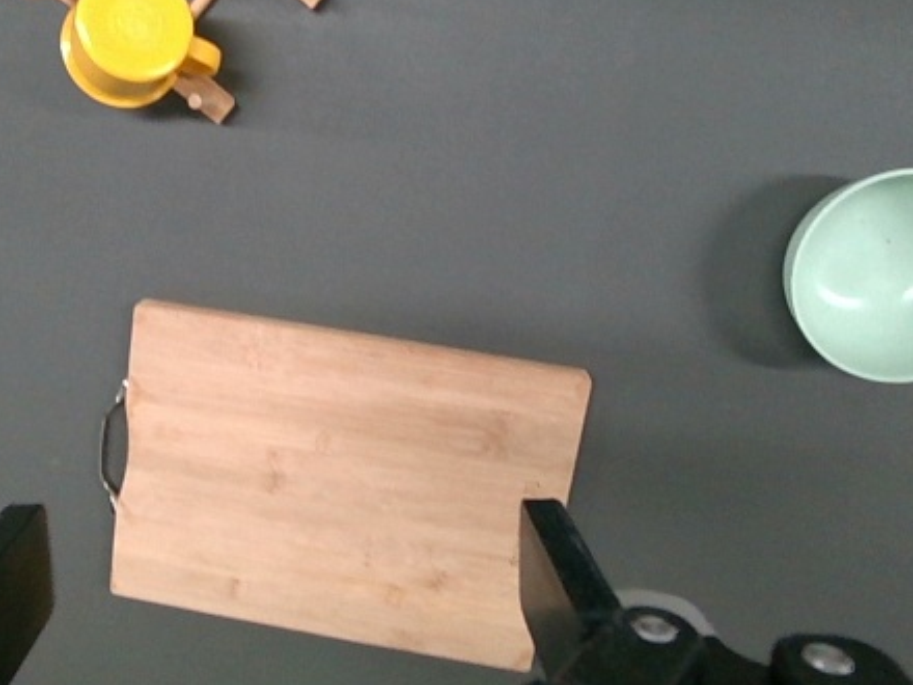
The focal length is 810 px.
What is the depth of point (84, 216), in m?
0.593
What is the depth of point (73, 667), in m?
0.657
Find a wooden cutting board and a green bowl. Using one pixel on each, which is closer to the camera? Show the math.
Wooden cutting board: pixel (328, 480), depth ≈ 59.7 cm
Green bowl: pixel (893, 260), depth ≈ 53.4 cm
Comparison: 53.4 < 59.7
Answer: green bowl
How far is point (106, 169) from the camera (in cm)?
58.6
